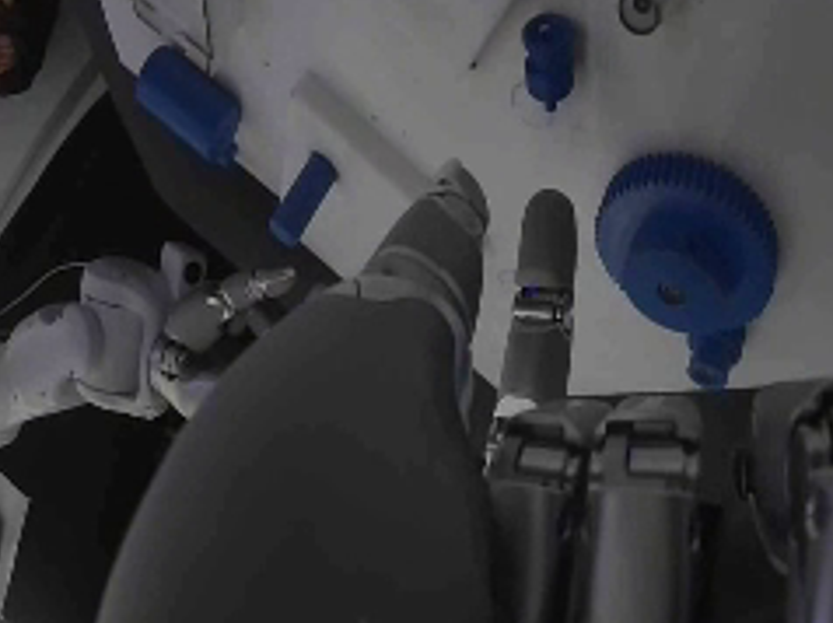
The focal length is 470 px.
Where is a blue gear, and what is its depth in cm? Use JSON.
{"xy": [684, 239], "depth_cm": 12.5}
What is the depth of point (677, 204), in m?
0.12
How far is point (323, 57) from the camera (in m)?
0.18
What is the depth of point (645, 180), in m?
0.13
